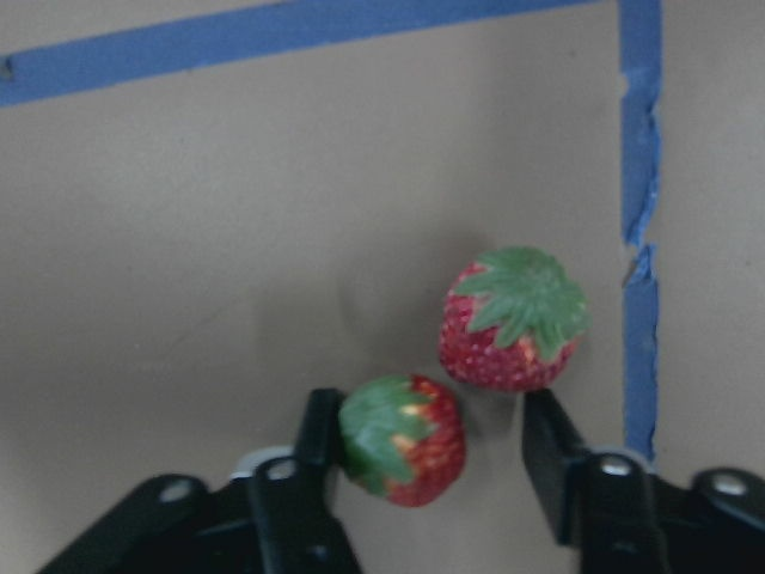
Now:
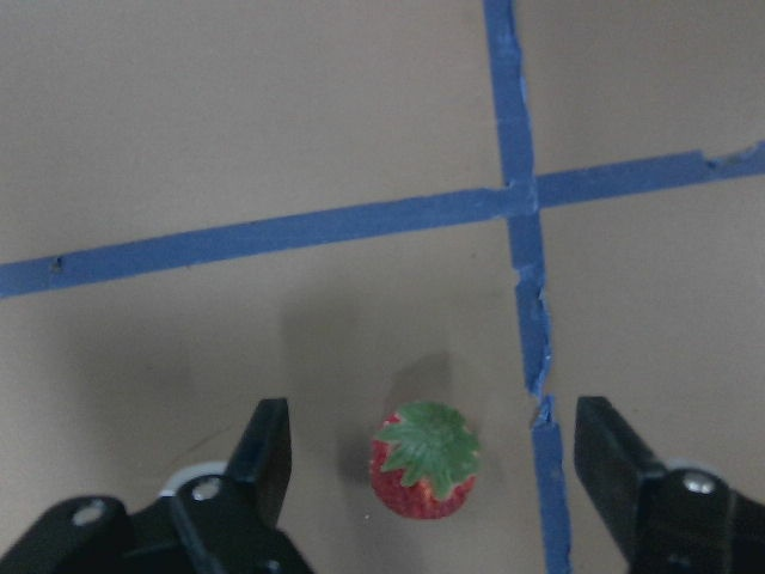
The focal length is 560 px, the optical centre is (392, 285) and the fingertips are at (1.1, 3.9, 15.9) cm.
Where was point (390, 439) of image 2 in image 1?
[477, 291]
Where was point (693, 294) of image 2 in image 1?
out of view
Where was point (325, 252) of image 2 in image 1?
[376, 50]
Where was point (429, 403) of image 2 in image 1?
[519, 247]
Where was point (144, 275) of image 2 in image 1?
[127, 84]
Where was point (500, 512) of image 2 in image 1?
[582, 389]
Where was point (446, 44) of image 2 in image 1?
out of view
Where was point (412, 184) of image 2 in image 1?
out of view
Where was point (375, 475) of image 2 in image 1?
[457, 337]
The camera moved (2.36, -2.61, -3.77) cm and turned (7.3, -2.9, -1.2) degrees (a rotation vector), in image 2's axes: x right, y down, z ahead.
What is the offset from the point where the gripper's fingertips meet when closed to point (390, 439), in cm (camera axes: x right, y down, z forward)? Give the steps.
Same point in image 1: (477, 291)
Lens distortion: small
Corrected for the turn = (477, 291) rotated by (-7.3, 2.9, 1.2) degrees = (506, 365)
Shift in x = 506 − 390 = 116 px
Pixels from centre = 506 − 392 = 114 px
Depth = (focal length × move right − pixels from centre × move ahead) / shift = (560 × 2.36 − 114 × (-3.77)) / 116 = (1321.6 − (-429.78)) / 116 = 1751.38 / 116 = 15.1 cm
Right of the camera = (x − centre x) × depth / focal length = (390 − 392) × 15.1 / 560 = -0.1 cm
Down from the camera = (y − centre y) × depth / focal length = (439 − 285) × 15.1 / 560 = 4.2 cm
From the fingertips = (right, down, depth) − fingertips = (-0.1, 4.2, 15.1) − (1.1, 3.9, 15.9) = (-1.2, 0.3, -0.8) cm
Would closing now pinch that exact spot? yes
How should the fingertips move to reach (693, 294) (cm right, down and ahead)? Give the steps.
Same point in image 1: out of view, so can't triangulate
Depth ≈ 17.1 cm
Right of the camera = (x − centre x) × depth / focal length = (693 − 392) × 17.1 / 560 = 9.2 cm
Down from the camera = (y − centre y) × depth / focal length = (294 − 285) × 17.1 / 560 = 0.3 cm
From the fingertips = (right, down, depth) − fingertips = (9.2, 0.3, 17.1) − (1.1, 3.9, 15.9) = (8.1, -3.6, 1.2) cm
Would closing now pinch that exact spot? no
